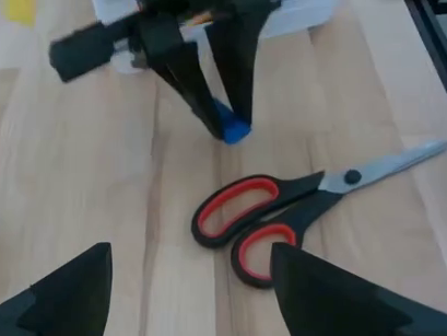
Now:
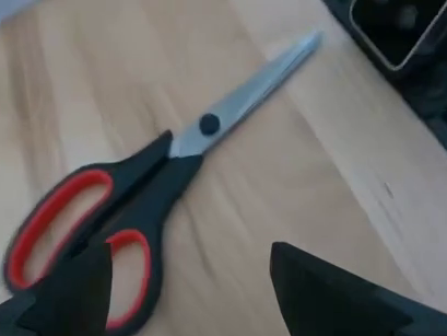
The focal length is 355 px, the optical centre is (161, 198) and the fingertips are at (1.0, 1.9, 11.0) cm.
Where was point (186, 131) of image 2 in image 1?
[334, 176]
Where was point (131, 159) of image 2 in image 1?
[294, 181]
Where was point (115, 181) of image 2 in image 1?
[280, 191]
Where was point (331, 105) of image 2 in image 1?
[443, 193]
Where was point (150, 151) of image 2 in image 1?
[307, 180]
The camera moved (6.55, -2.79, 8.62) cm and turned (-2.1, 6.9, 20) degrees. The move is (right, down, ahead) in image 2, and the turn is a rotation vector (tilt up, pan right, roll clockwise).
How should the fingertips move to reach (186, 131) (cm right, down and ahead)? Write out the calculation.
Same point in image 1: (334, 176)
Lens distortion: small
Without the rotation = (334, 176) rotated by (2.1, -6.9, -20) degrees = (266, 116)
Shift in x = 266 - 186 = 80 px
Pixels from centre = 266 - 161 = 105 px
Depth = (focal length × move right - pixels from centre × move ahead) / shift = (355 × 6.55 - 105 × 8.62) / 80 = (2325.25 - 905.1) / 80 = 1420.15 / 80 = 17.8 cm
Right of the camera = (x - centre x) × depth / focal length = (186 - 161) × 17.8 / 355 = 1.3 cm
Down from the camera = (y - centre y) × depth / focal length = (131 - 198) × 17.8 / 355 = -3.4 cm
From the fingertips = (right, down, depth) - fingertips = (1.3, -3.4, 17.8) - (1.0, 1.9, 11.0) = (0.3, -5.3, 6.8) cm
Is that point where the fingertips would close? no
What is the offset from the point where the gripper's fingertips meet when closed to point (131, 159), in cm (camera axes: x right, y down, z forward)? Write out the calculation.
Same point in image 1: (294, 181)
Lens distortion: small
Without the rotation = (294, 181) rotated by (2.1, -6.9, -20) degrees = (233, 133)
Shift in x = 233 - 131 = 102 px
Pixels from centre = 233 - 161 = 72 px
Depth = (focal length × move right - pixels from centre × move ahead) / shift = (355 × 6.55 - 72 × 8.62) / 102 = (2325.25 - 620.64) / 102 = 1704.61 / 102 = 16.7 cm
Right of the camera = (x - centre x) × depth / focal length = (131 - 161) × 16.7 / 355 = -1.4 cm
Down from the camera = (y - centre y) × depth / focal length = (159 - 198) × 16.7 / 355 = -1.8 cm
From the fingertips = (right, down, depth) - fingertips = (-1.4, -1.8, 16.7) - (1.0, 1.9, 11.0) = (-2.4, -3.7, 5.7) cm
Is that point where the fingertips would close? no
